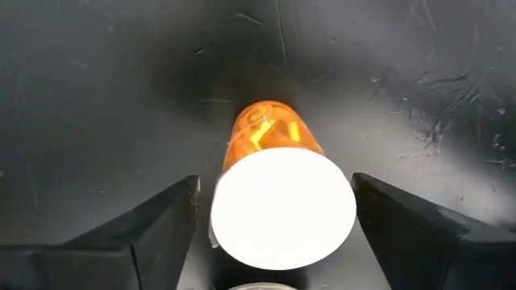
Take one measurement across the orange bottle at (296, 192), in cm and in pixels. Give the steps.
True span: about 4.6 cm
Opposite edges: (223, 171), (356, 210)
Span in pixels = sqrt((356 - 223)^2 + (210 - 171)^2) = 139 px
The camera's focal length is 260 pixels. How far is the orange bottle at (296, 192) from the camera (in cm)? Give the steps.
Distance = focal length * true span / span in pixels = 260 * 4.6 / 139 = 8.6 cm
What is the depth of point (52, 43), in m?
0.116
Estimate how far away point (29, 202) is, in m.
0.151
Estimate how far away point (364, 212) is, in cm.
9.6
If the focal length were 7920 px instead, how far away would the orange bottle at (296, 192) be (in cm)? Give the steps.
Distance = focal length * true span / span in pixels = 7920 * 4.6 / 139 = 262.1 cm
